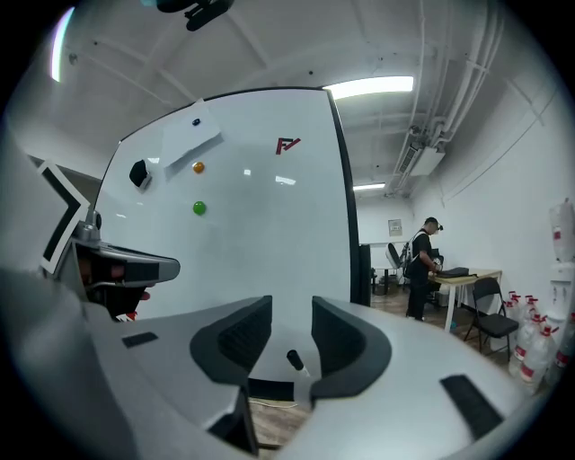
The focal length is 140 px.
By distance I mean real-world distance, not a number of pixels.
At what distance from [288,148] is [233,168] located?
0.15 metres

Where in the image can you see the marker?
[294,359]

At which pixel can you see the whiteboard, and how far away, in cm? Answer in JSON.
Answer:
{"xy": [261, 234], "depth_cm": 26.8}

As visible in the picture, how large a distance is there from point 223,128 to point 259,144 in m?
0.15

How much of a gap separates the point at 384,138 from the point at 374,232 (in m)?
2.89

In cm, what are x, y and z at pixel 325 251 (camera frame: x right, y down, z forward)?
(7.0, 4.2, 26.0)

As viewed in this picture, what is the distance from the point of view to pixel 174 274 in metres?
0.14

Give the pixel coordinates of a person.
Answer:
(420, 265)

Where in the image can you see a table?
(466,278)

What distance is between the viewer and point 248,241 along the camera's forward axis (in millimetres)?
266

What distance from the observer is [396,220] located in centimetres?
403.8

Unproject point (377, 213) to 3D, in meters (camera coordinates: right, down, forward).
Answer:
(3.032, -0.565, 4.204)

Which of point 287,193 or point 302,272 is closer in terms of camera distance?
point 302,272

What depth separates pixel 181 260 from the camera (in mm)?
258

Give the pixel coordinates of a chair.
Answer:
(490,309)

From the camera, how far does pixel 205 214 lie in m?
0.28

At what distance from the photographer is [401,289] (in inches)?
130.67

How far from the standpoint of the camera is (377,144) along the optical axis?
2.50m

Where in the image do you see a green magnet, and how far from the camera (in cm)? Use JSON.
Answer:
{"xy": [198, 207], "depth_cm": 27.3}

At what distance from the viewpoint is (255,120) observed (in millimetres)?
335

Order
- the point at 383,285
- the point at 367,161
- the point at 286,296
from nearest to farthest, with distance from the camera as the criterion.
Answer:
the point at 286,296 → the point at 367,161 → the point at 383,285

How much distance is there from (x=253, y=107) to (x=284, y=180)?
0.32m

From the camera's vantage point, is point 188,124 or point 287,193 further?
point 188,124
